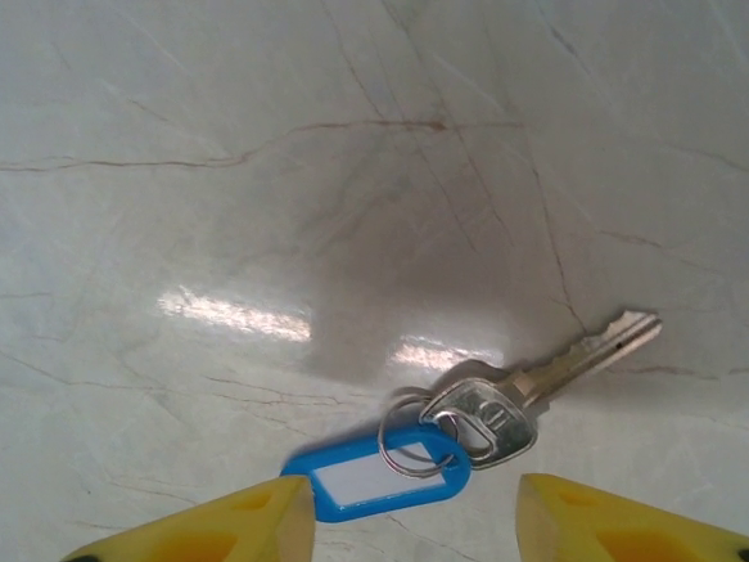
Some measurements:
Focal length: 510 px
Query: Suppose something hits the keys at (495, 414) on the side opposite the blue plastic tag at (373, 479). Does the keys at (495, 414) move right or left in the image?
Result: Left
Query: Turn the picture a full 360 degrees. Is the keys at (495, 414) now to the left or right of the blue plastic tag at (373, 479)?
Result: Right
